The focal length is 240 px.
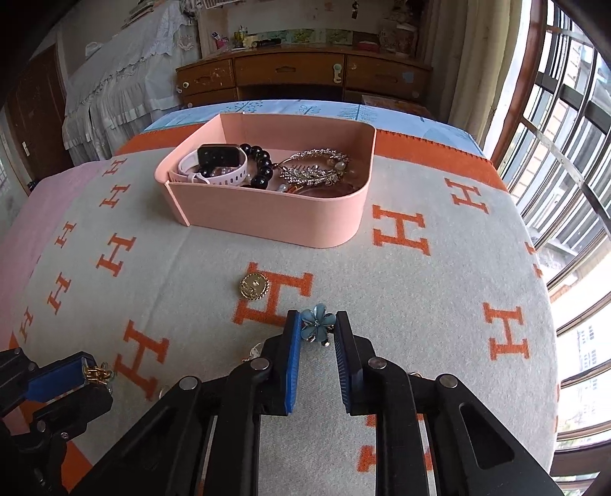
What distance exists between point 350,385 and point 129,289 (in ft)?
0.611

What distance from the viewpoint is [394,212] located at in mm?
195

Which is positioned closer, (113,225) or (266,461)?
(266,461)

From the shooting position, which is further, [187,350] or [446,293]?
[446,293]

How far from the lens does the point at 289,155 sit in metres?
0.239

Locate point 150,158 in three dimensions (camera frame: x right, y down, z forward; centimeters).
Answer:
(-24.8, -16.0, 26.9)

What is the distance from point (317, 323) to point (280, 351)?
4.2 cm

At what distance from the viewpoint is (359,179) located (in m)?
0.196

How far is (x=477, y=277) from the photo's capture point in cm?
15.8

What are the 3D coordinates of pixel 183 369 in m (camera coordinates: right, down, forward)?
(-0.083, 0.068, 0.123)

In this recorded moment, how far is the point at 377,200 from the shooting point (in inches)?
7.99

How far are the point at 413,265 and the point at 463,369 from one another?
85mm

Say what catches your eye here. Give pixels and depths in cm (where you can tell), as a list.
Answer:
- white-strapped watch (213,160): 20.3 cm
- gold round brooch (252,286): 15.3 cm
- rhinestone leaf brooch (317,170)
- wooden dresser (297,76): 77.2 cm
- H-patterned blanket (439,305): 14.7 cm
- pink open box (267,218): 15.9 cm

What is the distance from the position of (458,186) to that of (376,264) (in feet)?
0.527

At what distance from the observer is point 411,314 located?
144 millimetres

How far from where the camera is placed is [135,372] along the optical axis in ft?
0.384

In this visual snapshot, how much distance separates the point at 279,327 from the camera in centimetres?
14.1

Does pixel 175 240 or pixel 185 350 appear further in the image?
pixel 175 240
